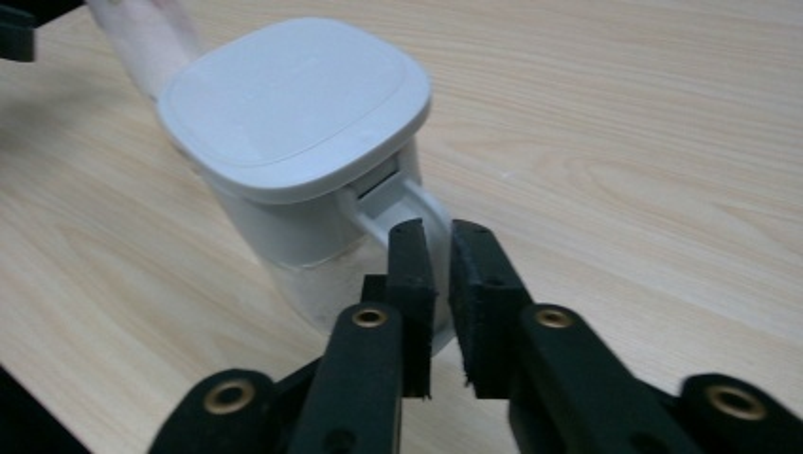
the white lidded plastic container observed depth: 11.9 cm
